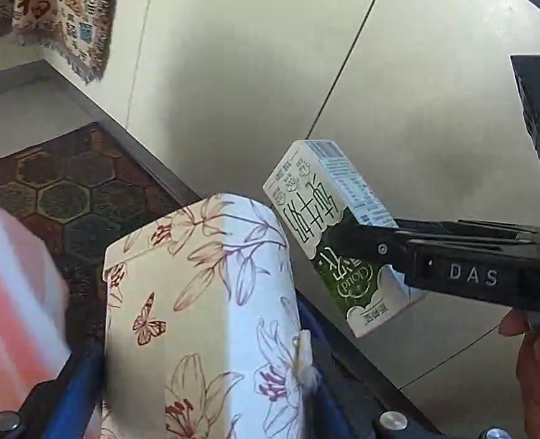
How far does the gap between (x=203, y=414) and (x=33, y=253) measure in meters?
0.273

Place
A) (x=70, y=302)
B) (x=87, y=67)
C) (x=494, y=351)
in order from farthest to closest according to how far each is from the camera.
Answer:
(x=87, y=67) → (x=70, y=302) → (x=494, y=351)

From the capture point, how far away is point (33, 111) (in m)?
0.914

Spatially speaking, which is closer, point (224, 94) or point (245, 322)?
point (245, 322)

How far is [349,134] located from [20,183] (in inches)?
28.34

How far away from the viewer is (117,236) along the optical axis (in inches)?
29.95

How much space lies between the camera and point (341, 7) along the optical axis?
0.445 meters

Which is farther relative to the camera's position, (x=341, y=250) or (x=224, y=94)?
(x=224, y=94)

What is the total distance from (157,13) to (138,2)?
0.206ft

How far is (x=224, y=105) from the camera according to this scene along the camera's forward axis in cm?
63.9

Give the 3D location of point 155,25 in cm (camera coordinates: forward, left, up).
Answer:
(64.3, 20.3, 37.7)

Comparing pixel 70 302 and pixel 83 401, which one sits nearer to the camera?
pixel 83 401

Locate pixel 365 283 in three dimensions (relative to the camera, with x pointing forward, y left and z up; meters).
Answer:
(0.191, -0.050, -0.032)

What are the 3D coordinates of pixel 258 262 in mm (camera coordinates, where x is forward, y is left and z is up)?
(105, 3, -12)

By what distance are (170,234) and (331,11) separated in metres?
0.458

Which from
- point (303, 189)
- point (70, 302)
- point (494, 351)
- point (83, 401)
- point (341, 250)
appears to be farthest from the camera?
point (70, 302)

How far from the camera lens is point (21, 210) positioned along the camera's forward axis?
27.43 inches

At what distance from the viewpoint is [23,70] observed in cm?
89.8

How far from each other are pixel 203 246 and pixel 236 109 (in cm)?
55.9

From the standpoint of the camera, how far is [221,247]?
10.0 cm

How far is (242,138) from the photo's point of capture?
2.118 feet

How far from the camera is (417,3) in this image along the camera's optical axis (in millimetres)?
386

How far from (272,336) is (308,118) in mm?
497
